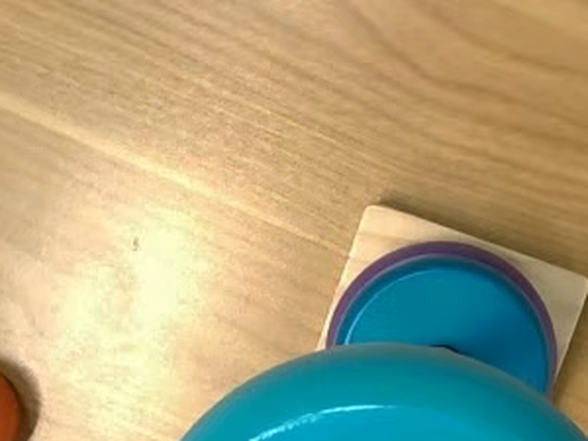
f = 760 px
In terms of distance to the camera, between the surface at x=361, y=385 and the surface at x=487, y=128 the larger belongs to the surface at x=487, y=128.
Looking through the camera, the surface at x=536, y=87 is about 0.277 metres away.
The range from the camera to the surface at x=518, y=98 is 0.278 metres.
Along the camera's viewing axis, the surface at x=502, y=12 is 0.279 metres out.
